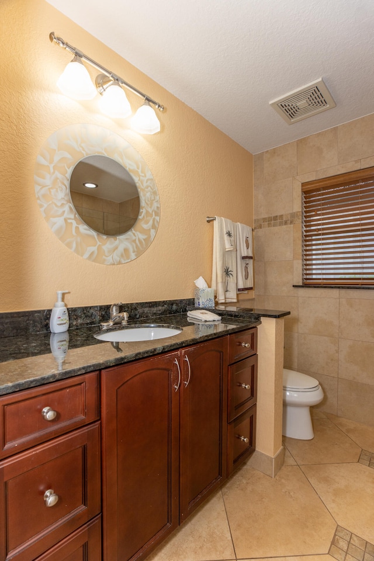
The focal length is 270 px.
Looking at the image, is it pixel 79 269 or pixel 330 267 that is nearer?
pixel 79 269

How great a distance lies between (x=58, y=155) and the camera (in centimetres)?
125

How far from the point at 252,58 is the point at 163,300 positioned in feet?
5.04

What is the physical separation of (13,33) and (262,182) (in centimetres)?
214

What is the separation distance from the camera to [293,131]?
2.31 m

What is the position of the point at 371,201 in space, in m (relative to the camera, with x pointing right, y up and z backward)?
(1.43, 0.62, -2.08)

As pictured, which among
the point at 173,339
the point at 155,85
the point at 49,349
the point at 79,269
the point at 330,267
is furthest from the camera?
the point at 330,267

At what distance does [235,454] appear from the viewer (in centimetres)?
145

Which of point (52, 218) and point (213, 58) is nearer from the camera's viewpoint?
point (52, 218)

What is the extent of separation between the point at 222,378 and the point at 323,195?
6.14 ft

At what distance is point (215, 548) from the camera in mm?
1128

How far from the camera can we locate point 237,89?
1.81 m

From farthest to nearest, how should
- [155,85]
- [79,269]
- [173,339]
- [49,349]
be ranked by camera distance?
[155,85] > [79,269] > [173,339] > [49,349]

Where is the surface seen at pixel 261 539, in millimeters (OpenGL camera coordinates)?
(327, -1134, -1174)

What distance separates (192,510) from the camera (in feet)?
3.88

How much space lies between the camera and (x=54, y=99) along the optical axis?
1229mm

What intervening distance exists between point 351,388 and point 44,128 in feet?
8.77

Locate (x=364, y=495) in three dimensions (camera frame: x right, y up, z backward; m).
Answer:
(0.94, -1.13, -1.42)

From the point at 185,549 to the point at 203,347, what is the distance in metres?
0.84

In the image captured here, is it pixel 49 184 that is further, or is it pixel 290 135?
pixel 290 135

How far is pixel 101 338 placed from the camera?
1.25 metres

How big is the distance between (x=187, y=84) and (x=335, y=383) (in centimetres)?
252

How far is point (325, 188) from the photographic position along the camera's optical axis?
231 centimetres
